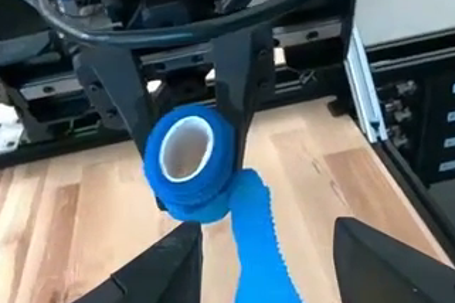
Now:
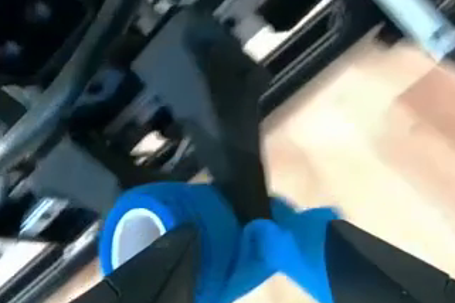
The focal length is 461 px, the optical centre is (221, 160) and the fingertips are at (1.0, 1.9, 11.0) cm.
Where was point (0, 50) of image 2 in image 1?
out of view
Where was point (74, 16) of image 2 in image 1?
out of view
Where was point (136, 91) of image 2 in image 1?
[180, 46]
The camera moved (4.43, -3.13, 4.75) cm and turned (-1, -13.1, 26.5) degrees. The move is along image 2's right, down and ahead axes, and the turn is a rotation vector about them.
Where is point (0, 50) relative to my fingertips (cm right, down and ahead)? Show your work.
Match in image 1: out of view, so can't triangulate
Estimated depth ≈ 15.1 cm
Right of the camera = (x − centre x) × depth ÷ focal length = (0 − 221) × 15.1 ÷ 461 = -7.2 cm
Down from the camera = (y − centre y) × depth ÷ focal length = (50 − 160) × 15.1 ÷ 461 = -3.6 cm
Offset = (right, down, depth) − fingertips = (-7.2, -3.6, 15.1) − (1.0, 1.9, 11.0) = (-8.2, -5.5, 4.1) cm
Between the fingers? no
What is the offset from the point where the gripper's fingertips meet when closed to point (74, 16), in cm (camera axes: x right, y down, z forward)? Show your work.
Match in image 1: out of view, so can't triangulate
Estimated depth ≈ 15.8 cm
Right of the camera = (x − centre x) × depth ÷ focal length = (74 − 221) × 15.8 ÷ 461 = -5.0 cm
Down from the camera = (y − centre y) × depth ÷ focal length = (16 − 160) × 15.8 ÷ 461 = -4.9 cm
Offset = (right, down, depth) − fingertips = (-5.0, -4.9, 15.8) − (1.0, 1.9, 11.0) = (-6.0, -6.8, 4.8) cm
Between the fingers? no
